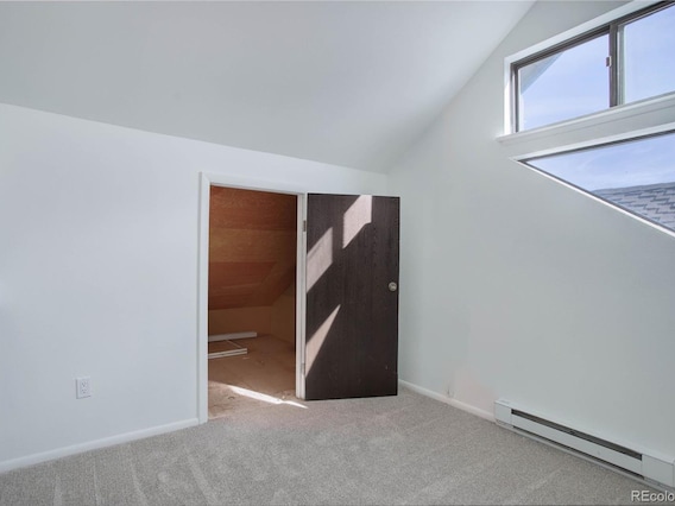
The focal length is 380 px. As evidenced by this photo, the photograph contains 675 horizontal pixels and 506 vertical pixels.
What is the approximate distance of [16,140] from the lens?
2.00 meters

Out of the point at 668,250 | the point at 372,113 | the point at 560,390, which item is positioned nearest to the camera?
the point at 668,250

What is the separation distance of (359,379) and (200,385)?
1.28m

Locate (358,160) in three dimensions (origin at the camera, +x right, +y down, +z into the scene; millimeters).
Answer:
(184, -834, 3401)

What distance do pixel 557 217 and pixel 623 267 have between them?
0.46 metres

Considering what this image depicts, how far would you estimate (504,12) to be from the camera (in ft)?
8.37

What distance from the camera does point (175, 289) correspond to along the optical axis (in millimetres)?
2511

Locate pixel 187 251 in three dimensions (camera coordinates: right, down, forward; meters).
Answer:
(-1.04, -0.01, 2.56)

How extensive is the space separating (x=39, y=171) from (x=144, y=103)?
0.70m

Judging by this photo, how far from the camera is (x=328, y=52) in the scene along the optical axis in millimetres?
2374

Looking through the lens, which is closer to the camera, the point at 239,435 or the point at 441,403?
the point at 239,435

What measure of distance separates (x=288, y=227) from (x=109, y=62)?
2.64 meters

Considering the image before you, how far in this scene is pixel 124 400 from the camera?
2.32m

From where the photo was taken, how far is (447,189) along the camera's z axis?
3.11m

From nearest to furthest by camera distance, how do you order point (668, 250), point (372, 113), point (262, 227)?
point (668, 250) < point (372, 113) < point (262, 227)

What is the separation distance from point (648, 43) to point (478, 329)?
202 centimetres

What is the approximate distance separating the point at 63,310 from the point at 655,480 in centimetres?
334

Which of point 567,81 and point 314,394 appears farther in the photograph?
point 314,394

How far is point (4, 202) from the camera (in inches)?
78.0

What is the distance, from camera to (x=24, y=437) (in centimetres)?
202

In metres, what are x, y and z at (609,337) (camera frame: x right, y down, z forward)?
(1.58, 0.49, 2.22)

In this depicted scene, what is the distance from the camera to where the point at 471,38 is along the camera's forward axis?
2.62 meters

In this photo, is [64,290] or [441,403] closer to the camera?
[64,290]
